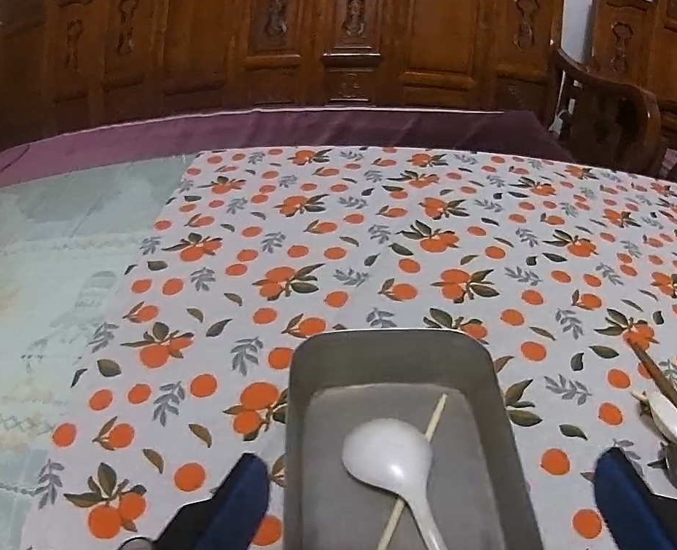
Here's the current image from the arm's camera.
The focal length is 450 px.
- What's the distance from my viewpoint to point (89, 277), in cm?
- 43.4 cm
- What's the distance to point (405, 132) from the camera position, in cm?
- 103.0 cm
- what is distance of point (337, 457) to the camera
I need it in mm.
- 264 mm
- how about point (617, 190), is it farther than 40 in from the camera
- no
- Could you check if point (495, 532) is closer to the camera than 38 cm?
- yes
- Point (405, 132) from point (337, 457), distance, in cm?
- 90.4 cm
